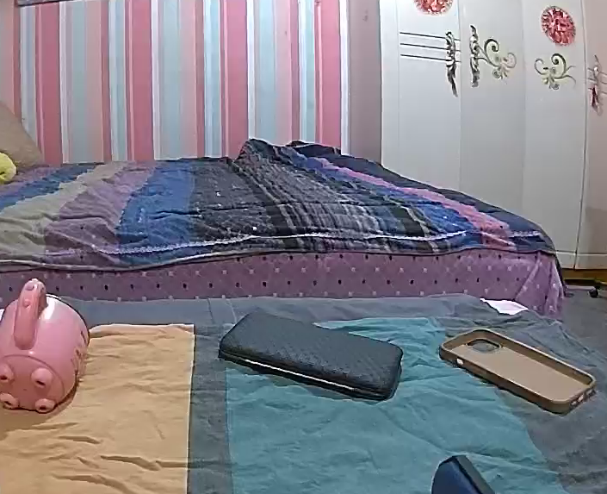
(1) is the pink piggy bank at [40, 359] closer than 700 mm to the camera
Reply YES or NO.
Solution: YES.
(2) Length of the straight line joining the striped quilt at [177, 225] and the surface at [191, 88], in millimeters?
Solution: roughly 1971 mm
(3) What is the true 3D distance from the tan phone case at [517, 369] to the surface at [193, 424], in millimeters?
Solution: About 296 mm.
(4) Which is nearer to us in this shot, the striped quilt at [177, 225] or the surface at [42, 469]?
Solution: The surface at [42, 469] is in front.
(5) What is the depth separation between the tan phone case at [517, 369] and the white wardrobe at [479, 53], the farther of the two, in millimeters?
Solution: Just about 1942 mm.
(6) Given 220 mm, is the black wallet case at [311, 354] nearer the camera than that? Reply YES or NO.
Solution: NO.
